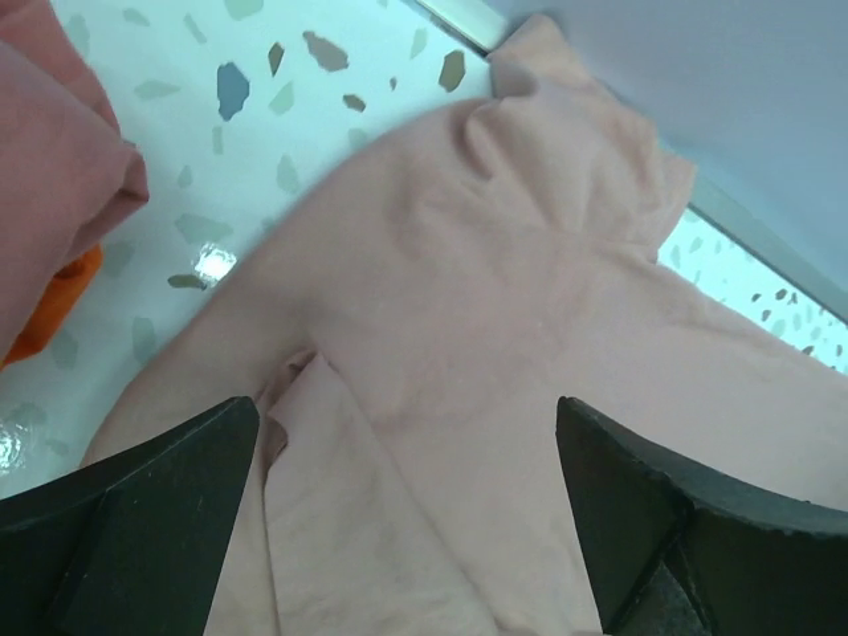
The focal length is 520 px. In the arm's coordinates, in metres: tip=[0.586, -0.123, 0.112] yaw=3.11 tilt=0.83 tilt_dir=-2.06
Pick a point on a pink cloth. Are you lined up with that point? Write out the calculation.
Pink cloth: at (504, 265)
Spot straight below the gripper: (318, 352)
Gap right in the picture ~ 0.100 m
Gap up in the picture ~ 0.039 m
Picture right, in the arm's axes = (cos(yaw), sin(yaw)) = (cos(3.11), sin(3.11)) = (-1.000, 0.032)
Picture up, in the arm's axes = (-sin(yaw), cos(yaw)) = (-0.032, -1.000)
Move = gap right * picture right + gap up * picture up = 0.100 * (-1.000, 0.032) + 0.039 * (-0.032, -1.000) = (-0.101, -0.036) m
Goal = tip + move = (0.586, -0.123) + (-0.101, -0.036) = (0.485, -0.159) m
Distance to move = sqrt((-0.101)**2 + (-0.036)**2) = 0.107 m
Lined up (within 0.02 m)? 0.107 >= 0.02, so no
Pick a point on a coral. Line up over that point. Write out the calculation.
Coral: at (53, 186)
Spot straight below the gripper: (318, 352)
Gap right in the picture ~ -0.080 m
Gap up in the picture ~ 0.058 m
Picture right, in the arm's axes = (cos(yaw), sin(yaw)) = (cos(3.11), sin(3.11)) = (-1.000, 0.032)
Picture up, in the arm's axes = (-sin(yaw), cos(yaw)) = (-0.032, -1.000)
Move = gap right * picture right + gap up * picture up = -0.080 * (-1.000, 0.032) + 0.058 * (-0.032, -1.000) = (0.078, -0.061) m
Goal = tip + move = (0.586, -0.123) + (0.078, -0.061) = (0.664, -0.184) m
Distance to move = sqrt(0.078**2 + (-0.061)**2) = 0.099 m
Lined up before moving (within 0.02 m)? 0.099 >= 0.02, so no
